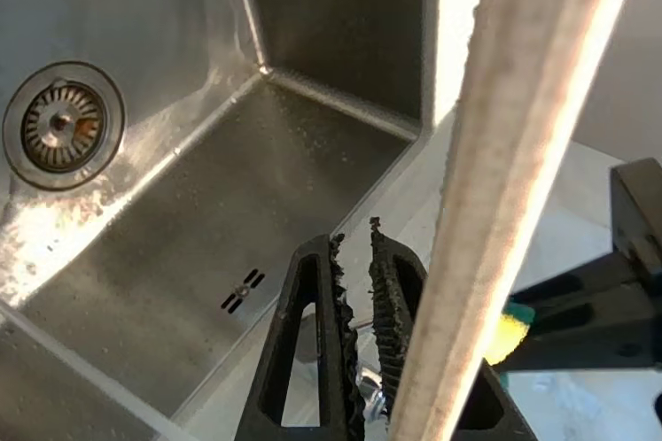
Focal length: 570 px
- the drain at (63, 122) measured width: 11.0 cm
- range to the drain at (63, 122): 49.6 cm
